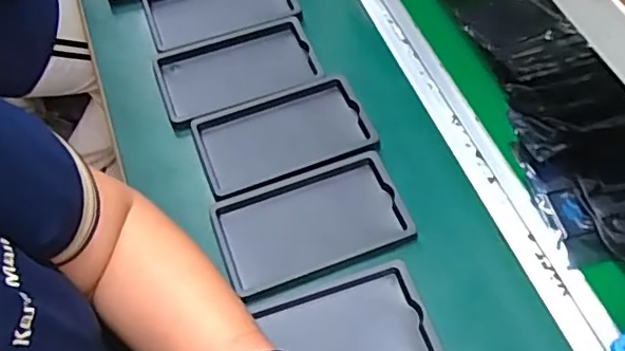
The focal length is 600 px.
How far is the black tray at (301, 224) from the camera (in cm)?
52.2
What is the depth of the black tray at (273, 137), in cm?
57.2
